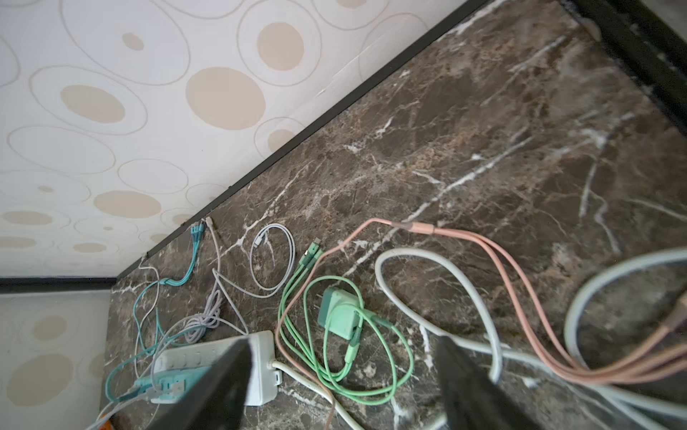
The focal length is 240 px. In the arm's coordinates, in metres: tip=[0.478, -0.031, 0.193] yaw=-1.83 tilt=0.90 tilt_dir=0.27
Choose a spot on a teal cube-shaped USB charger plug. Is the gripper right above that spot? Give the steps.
Teal cube-shaped USB charger plug: pixel (344, 317)
Spot straight below the gripper: (437, 310)
Error right in the image ≈ -0.092 m
Error up in the image ≈ -0.009 m
Image right, in the arm's axes = (cos(yaw), sin(yaw)) = (cos(-1.83), sin(-1.83)) = (-0.256, -0.967)
Image up, in the arm's axes = (-sin(yaw), cos(yaw)) = (0.967, -0.256)
Move = error right · image right + error up · image up = -0.092 · (-0.256, -0.967) + (-0.009) · (0.967, -0.256) = (0.015, 0.091) m
New position = tip + move = (0.478, -0.031) + (0.015, 0.091) = (0.493, 0.060) m
Distance to move = √(0.015² + 0.091²) = 0.092 m
Lined up (within 0.02 m)? 0.092 ≥ 0.02, so no
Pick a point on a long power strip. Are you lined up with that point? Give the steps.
Long power strip: pixel (191, 360)
Spot straight below the gripper: (437, 310)
Error right in the image ≈ -0.382 m
Error up in the image ≈ -0.087 m
Image right, in the arm's axes = (cos(yaw), sin(yaw)) = (cos(-1.83), sin(-1.83)) = (-0.256, -0.967)
Image up, in the arm's axes = (-sin(yaw), cos(yaw)) = (0.967, -0.256)
Move = error right · image right + error up · image up = -0.382 · (-0.256, -0.967) + (-0.087) · (0.967, -0.256) = (0.014, 0.392) m
New position = tip + move = (0.478, -0.031) + (0.014, 0.392) = (0.492, 0.361) m
Distance to move = √(0.014² + 0.392²) = 0.392 m
Lined up (within 0.02 m)? 0.392 ≥ 0.02, so no
